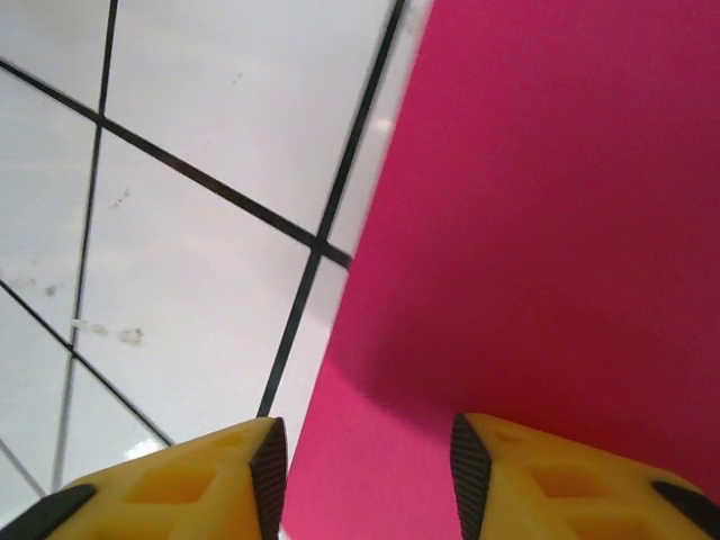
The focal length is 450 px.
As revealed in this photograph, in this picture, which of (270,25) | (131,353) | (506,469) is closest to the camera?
(506,469)

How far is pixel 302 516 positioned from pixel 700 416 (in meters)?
0.11

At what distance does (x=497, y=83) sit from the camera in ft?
0.28

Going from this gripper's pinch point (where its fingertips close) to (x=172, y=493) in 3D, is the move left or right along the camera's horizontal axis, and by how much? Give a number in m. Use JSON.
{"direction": "left", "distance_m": 0.032}

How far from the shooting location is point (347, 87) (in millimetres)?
105

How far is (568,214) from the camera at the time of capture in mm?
84

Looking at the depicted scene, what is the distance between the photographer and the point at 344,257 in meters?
0.11

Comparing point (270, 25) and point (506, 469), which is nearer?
point (506, 469)

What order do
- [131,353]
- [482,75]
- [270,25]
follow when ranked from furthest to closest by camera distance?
[131,353], [270,25], [482,75]

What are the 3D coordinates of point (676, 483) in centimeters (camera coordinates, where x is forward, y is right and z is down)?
(6.2, 4.5, 3.0)

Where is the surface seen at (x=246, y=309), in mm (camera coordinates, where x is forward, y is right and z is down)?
(134, -34, 11)

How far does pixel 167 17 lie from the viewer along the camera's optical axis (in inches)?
5.10

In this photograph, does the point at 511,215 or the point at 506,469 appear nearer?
the point at 506,469

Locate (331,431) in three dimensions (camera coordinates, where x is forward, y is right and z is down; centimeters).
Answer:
(12.2, -0.8, 4.3)

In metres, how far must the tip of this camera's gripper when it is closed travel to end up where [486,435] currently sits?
0.03

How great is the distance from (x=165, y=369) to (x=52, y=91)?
0.371 ft

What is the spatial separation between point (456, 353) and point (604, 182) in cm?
4.6

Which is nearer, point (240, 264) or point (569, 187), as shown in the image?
point (569, 187)

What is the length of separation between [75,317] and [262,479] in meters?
0.15

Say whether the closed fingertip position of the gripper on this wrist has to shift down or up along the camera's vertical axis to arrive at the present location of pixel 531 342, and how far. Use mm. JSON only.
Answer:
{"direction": "up", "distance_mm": 20}

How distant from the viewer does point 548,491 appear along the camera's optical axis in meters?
0.07

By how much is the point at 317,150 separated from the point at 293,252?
0.03 metres

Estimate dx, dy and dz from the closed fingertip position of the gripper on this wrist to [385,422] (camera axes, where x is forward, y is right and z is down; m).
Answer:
(0.019, 0.004, 0.003)

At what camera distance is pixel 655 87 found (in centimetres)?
7.5

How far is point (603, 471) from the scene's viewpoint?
0.07 metres

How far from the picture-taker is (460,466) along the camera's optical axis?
86 millimetres

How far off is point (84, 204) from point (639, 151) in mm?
178
